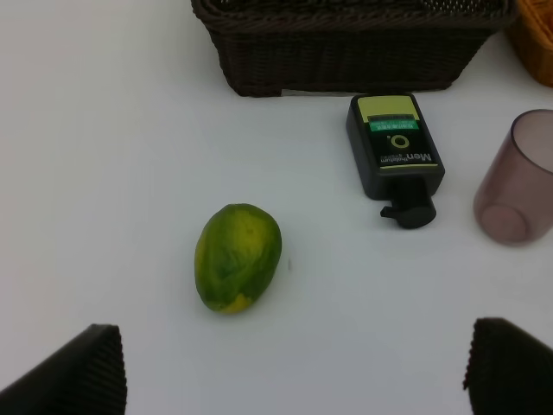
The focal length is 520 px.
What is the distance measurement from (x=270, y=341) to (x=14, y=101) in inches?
13.39

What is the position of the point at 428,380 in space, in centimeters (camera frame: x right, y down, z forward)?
(10.3, 11.9, 37.2)

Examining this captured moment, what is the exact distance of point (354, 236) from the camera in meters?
0.440

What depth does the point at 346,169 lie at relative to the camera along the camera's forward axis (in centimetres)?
48.4

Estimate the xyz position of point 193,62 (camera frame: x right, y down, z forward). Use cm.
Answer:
(-9.2, -15.7, 55.6)

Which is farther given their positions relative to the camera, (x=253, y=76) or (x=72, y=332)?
(x=253, y=76)

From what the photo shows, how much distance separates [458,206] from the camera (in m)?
0.467

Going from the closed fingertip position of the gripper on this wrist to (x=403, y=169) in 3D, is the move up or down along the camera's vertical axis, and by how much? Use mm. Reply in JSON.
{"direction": "up", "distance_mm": 65}

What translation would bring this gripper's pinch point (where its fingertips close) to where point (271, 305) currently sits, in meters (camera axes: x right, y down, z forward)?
(-0.011, 0.041, 0.273)

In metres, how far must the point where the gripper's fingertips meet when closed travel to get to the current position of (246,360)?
0.260

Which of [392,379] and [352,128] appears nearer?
[392,379]

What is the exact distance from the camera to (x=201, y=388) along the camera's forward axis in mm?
357

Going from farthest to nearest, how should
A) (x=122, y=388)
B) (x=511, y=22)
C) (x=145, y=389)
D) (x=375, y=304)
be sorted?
(x=511, y=22) > (x=375, y=304) > (x=145, y=389) > (x=122, y=388)

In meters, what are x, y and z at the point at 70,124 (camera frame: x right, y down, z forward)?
(-0.196, -0.081, 0.492)

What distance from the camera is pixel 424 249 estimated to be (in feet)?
1.434

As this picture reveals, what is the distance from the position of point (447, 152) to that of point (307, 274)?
0.645 ft

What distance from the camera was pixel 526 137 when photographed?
0.410m

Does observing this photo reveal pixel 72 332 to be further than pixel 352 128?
No

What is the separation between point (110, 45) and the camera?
0.562 m

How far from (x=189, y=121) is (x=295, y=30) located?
134 mm

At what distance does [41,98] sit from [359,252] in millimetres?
336

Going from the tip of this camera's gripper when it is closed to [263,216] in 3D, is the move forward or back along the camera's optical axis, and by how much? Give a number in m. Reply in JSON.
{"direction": "forward", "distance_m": 0.256}

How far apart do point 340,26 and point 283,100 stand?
0.343 feet

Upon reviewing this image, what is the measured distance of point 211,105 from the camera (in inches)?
20.50

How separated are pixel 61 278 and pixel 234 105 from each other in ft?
0.766

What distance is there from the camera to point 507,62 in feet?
1.946

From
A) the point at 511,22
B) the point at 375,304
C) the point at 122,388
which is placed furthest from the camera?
the point at 511,22
